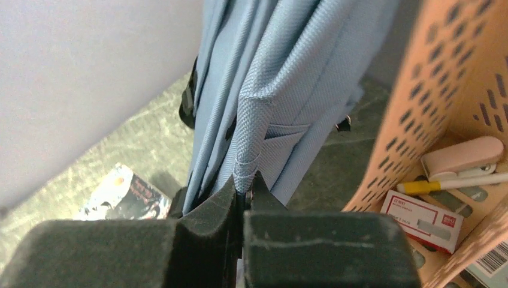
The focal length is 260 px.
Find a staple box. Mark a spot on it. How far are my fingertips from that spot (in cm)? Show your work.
Where the fingertips would meet: at (248, 175), depth ≈ 14.9 cm
Staple box: at (422, 219), depth ≈ 25.8 cm
Forward = object depth - fingertip depth = 25.8 - 14.9 = 10.9 cm
Right of the fingertips ≈ 17.0 cm
Down from the fingertips ≈ 5.8 cm
Distance = √(forward² + right² + down²) = √(10.9² + 17.0² + 5.8²) = 21.0 cm
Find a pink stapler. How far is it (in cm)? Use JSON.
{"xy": [461, 157], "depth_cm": 25.5}
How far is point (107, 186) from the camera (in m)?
0.39
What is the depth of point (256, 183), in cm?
11.4
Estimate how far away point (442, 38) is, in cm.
14.1
